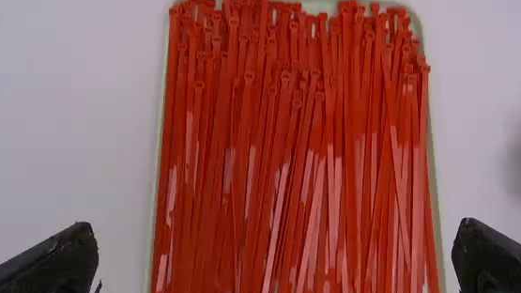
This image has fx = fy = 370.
In the pointing direction, the distance still to close between the jaws and the pale flat tray at (425,33) is 33 cm.
